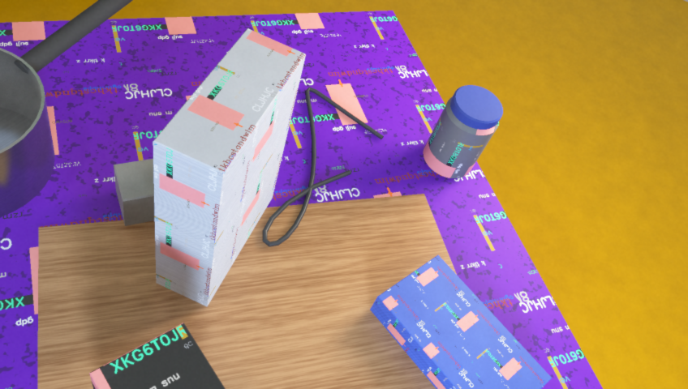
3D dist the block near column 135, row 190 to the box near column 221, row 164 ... 21.5 centimetres
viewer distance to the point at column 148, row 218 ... 67.1 centimetres
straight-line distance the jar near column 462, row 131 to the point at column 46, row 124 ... 46.1 centimetres
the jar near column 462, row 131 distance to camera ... 74.6 centimetres
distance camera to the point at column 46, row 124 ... 63.9 centimetres
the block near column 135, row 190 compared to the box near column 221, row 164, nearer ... The box
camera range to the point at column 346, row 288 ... 68.5 centimetres
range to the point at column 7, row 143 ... 69.3 centimetres
